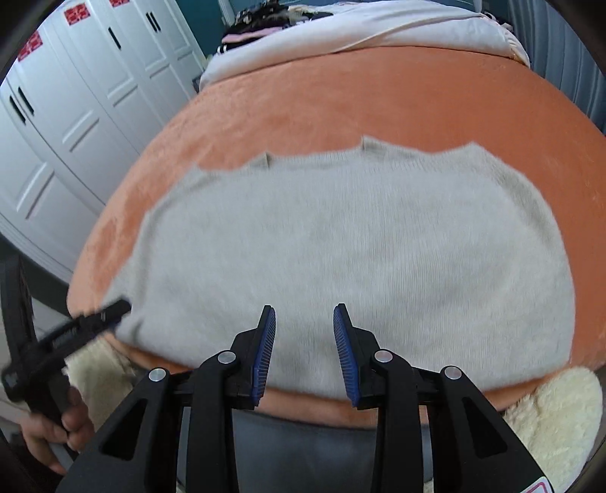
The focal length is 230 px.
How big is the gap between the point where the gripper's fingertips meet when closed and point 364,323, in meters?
0.048

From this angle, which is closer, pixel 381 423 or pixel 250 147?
pixel 381 423

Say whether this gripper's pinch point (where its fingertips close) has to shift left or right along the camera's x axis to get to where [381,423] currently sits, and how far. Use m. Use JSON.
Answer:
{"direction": "right", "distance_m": 0.021}

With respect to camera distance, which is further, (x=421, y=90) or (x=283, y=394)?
(x=421, y=90)

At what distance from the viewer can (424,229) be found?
0.626 feet

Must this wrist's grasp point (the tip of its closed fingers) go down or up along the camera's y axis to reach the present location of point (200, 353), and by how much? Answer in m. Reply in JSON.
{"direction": "down", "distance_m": 0.048}

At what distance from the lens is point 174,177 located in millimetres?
387

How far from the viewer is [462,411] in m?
0.047

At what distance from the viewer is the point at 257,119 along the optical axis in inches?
16.66

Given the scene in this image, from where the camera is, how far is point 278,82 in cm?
55.3

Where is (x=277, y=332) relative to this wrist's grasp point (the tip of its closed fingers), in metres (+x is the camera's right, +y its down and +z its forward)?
(-0.021, 0.022, 0.042)

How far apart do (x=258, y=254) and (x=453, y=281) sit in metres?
0.173

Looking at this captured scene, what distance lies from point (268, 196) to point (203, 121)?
0.454 m

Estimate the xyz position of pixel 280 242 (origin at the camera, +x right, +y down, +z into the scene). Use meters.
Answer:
(-0.022, -0.012, 0.223)

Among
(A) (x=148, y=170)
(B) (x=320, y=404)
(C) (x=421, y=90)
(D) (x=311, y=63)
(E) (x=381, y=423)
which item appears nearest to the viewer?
(E) (x=381, y=423)

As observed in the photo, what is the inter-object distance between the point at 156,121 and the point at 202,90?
650 mm

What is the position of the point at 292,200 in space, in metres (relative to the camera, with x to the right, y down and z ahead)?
(-0.012, -0.058, 0.251)

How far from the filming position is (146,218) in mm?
306

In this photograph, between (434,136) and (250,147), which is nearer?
(434,136)

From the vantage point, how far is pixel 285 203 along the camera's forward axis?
252 mm

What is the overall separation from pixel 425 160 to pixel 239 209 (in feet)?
0.746

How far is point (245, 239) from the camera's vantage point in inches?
9.33

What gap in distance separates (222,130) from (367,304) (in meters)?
0.473

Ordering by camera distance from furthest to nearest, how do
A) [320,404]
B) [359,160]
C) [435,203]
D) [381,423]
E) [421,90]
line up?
[421,90] → [359,160] → [435,203] → [320,404] → [381,423]

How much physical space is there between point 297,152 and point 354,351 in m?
0.296

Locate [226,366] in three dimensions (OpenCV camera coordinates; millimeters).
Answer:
(-27, 39, 72)

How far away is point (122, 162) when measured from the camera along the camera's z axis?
966 millimetres
